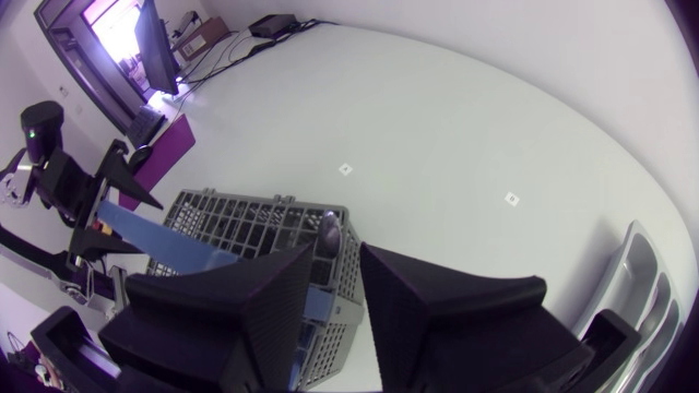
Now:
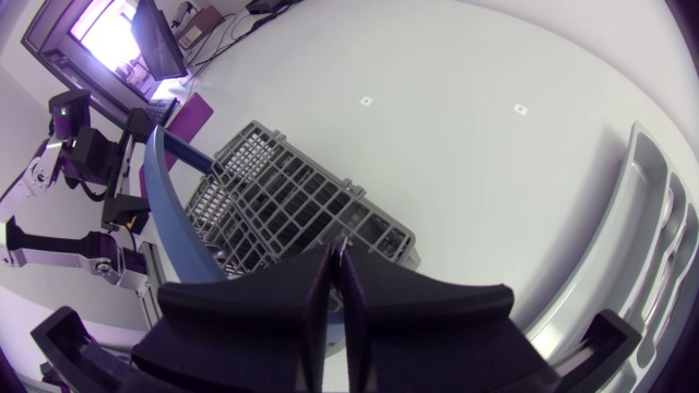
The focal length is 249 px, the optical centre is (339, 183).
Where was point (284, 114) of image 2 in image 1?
[261, 165]
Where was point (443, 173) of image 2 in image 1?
hidden
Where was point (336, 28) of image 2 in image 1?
[331, 72]
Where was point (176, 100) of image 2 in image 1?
[164, 118]
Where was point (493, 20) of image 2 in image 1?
[499, 82]
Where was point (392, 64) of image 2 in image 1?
[381, 127]
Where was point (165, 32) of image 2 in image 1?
[162, 44]
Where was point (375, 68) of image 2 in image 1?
[362, 128]
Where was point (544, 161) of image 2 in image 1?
[526, 261]
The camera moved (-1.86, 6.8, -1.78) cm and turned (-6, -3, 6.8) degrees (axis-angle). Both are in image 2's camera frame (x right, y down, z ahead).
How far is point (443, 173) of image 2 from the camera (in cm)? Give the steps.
Same point in image 1: hidden, so can't triangulate
Depth ≈ 27.6 cm
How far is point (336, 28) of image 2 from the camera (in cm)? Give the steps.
Same point in image 1: (331, 72)
Lens distortion: too large to triangulate
Depth ≈ 51.2 cm
